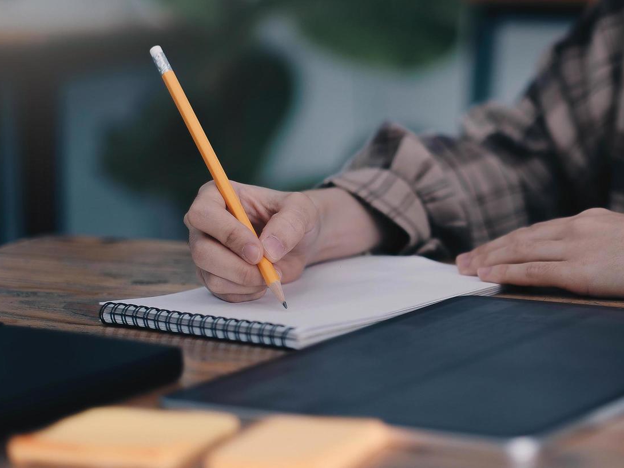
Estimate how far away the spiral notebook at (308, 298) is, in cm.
133.9
